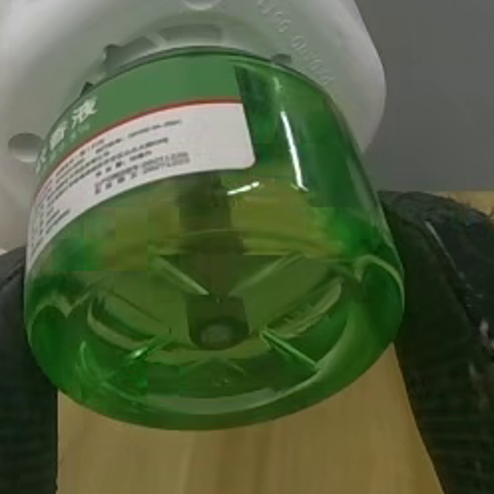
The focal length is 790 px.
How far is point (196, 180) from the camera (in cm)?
7.6
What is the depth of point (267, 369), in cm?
8.8
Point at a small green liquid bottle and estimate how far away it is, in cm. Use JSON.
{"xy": [216, 285], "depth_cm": 8.1}
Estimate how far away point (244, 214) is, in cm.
7.5
